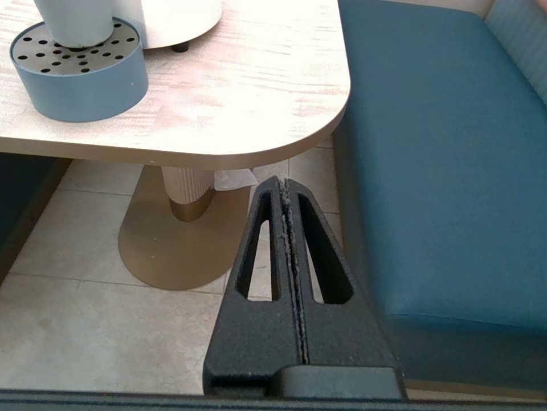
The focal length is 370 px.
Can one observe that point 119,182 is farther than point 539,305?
Yes

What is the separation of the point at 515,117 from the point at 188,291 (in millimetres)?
915

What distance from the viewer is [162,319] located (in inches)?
37.14

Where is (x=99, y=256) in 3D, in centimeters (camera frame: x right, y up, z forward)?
(-50.7, -14.8, 102.7)

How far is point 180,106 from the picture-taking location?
1.202 feet

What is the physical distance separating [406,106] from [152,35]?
0.671 m

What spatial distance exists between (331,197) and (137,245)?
645 millimetres

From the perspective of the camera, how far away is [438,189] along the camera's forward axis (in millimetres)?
729

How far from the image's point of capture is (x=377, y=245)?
2.196 feet

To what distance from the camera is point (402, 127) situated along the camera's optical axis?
0.849 metres

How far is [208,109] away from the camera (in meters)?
0.364

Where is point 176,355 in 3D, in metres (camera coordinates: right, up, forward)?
(-0.242, -0.371, 0.887)

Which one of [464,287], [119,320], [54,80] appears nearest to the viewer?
[54,80]

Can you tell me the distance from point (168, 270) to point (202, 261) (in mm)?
99

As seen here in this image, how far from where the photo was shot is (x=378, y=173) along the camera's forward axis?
0.759m

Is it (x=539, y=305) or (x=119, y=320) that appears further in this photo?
(x=119, y=320)

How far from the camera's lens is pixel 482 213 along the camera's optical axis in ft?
2.267
